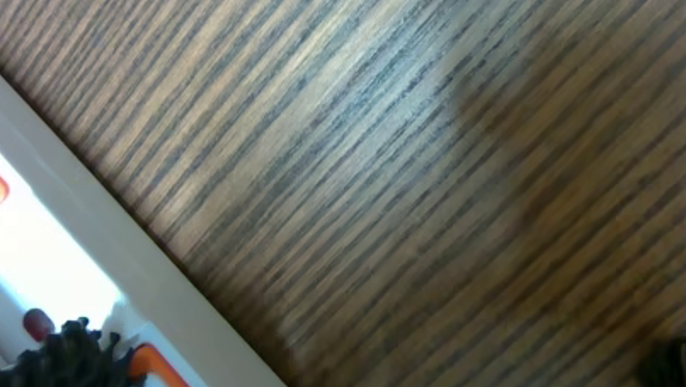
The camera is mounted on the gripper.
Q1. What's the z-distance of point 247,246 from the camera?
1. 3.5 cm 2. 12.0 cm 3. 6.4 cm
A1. 2

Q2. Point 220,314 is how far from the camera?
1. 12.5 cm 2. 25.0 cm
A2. 1

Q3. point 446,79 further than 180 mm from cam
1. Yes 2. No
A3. 2

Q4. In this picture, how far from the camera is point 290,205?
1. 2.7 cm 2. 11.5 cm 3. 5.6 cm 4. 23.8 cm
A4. 2

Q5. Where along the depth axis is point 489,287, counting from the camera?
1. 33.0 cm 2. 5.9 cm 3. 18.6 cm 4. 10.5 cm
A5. 4

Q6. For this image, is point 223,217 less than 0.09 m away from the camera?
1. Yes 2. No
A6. 2

